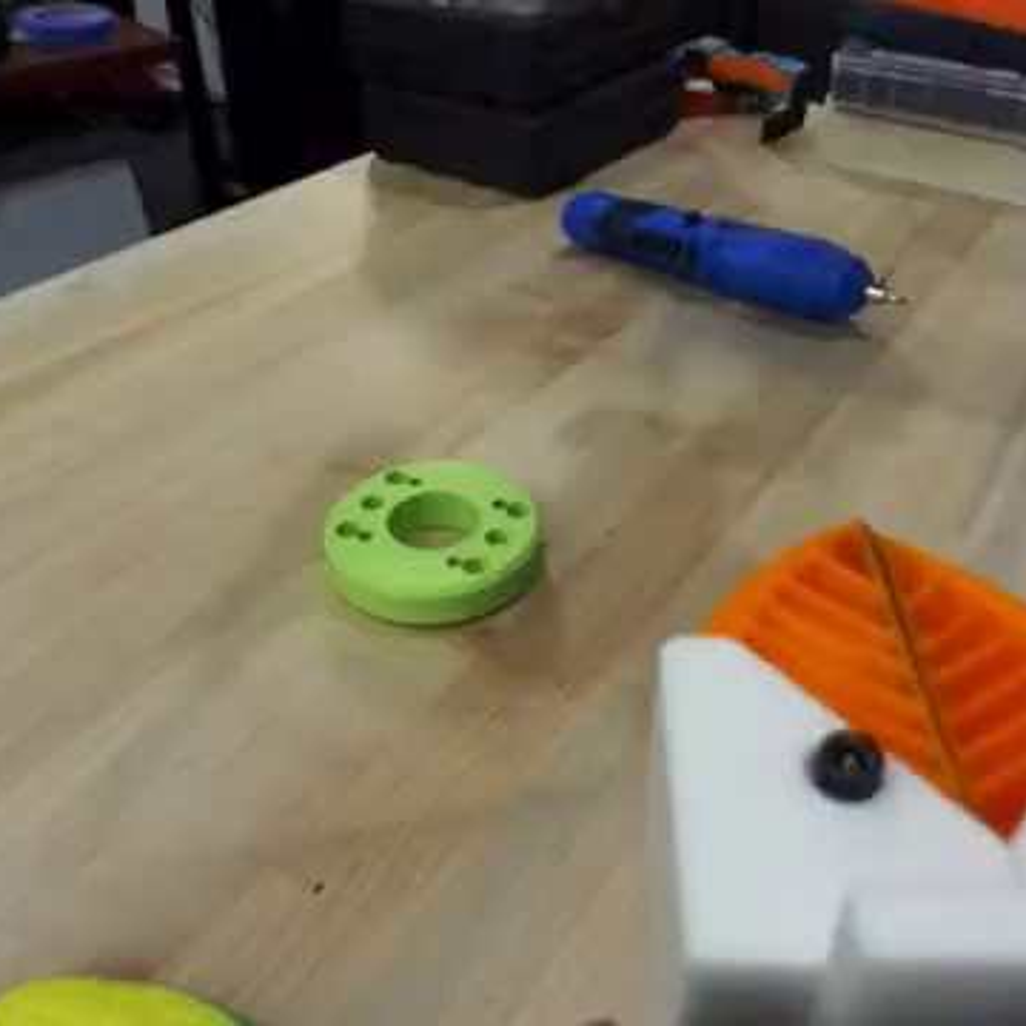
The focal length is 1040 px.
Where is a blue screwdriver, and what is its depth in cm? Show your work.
Position in the image: (725, 255)
Opposite edges: (712, 291), (730, 219)
Span in pixels = sqrt((730 - 712)^2 + (291 - 219)^2) = 74 px
Actual span ≈ 4.4 cm
Depth = focal length * actual span / span in pixels = 1040 * 4.4 / 74 = 61.8 cm
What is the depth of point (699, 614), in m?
0.424
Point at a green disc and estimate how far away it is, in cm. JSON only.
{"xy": [434, 537], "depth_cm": 44.9}
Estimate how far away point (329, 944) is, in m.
0.304
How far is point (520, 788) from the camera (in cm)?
35.1
